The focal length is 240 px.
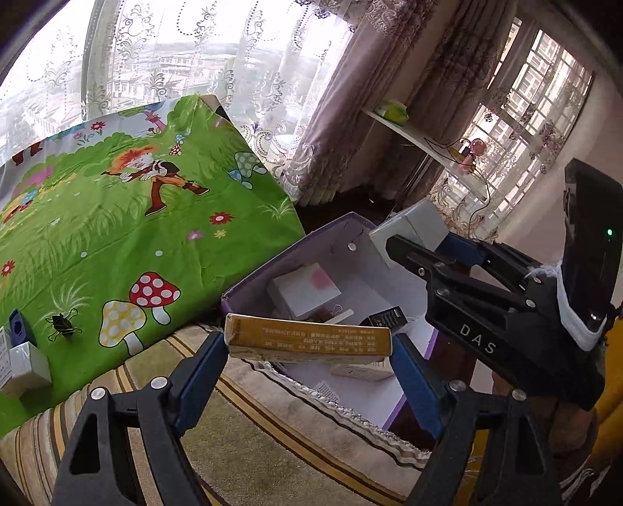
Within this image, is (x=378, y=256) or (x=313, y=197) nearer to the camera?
(x=378, y=256)

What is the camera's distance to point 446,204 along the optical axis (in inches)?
60.55

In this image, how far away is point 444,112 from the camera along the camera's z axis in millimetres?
1089

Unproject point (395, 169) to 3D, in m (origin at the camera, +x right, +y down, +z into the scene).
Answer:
(0.636, -0.718, 1.541)

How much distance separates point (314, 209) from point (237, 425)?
4.459 feet

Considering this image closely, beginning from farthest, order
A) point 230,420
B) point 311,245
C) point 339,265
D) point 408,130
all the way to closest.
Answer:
point 408,130
point 339,265
point 311,245
point 230,420

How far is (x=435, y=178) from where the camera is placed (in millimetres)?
1466

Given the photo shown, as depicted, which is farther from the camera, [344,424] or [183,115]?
[183,115]

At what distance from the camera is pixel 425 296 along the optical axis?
41.7 centimetres

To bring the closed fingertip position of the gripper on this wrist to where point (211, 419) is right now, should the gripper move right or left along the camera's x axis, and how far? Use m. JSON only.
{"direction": "left", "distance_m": 0.060}

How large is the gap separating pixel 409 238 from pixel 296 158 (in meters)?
1.093

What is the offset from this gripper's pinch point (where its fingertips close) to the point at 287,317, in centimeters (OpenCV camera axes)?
(-2.7, 3.3, 19.8)

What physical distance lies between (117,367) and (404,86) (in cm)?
161.4

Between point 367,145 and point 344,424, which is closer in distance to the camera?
point 344,424

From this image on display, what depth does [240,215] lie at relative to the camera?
35.0cm

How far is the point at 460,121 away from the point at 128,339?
1771 millimetres

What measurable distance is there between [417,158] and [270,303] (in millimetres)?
1531

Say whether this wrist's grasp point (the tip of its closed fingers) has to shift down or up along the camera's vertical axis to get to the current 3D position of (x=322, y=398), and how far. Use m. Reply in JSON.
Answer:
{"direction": "down", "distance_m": 0.073}

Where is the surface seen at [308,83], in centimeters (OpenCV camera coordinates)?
(0.5, -79.4, 80.1)

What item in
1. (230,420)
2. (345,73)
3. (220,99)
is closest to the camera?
(230,420)

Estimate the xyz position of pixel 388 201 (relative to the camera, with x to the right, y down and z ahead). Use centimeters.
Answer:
(61.0, -51.2, 168.0)

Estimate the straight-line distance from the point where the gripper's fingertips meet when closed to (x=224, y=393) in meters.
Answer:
0.079

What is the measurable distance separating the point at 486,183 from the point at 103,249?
1672mm

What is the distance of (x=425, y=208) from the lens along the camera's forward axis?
0.521 ft

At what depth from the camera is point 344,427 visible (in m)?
0.142

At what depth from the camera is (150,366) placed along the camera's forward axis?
0.156 meters

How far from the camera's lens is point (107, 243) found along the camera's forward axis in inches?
9.52
